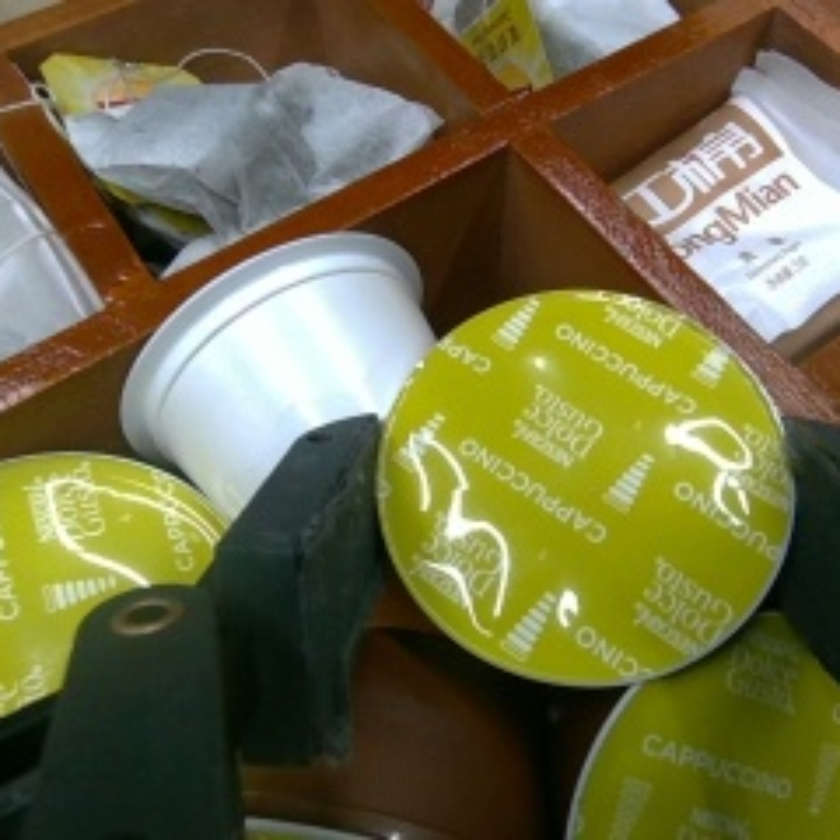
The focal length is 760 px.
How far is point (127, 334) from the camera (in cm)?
10.3
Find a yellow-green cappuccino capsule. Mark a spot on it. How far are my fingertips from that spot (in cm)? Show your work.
Where the fingertips would meet: at (569, 464), depth: about 11.2 cm
Yellow-green cappuccino capsule: at (540, 435), depth: about 9.9 cm
Forward = object depth - fingertip depth = 9.9 - 11.2 = -1.3 cm
Right of the fingertips: about -0.5 cm
Down from the fingertips: about -0.4 cm
Total distance = sqrt(forward^2 + right^2 + down^2) = sqrt((-1.3)^2 + (-0.5)^2 + (-0.4)^2) = 1.4 cm
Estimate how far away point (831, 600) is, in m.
0.077
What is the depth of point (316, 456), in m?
0.080
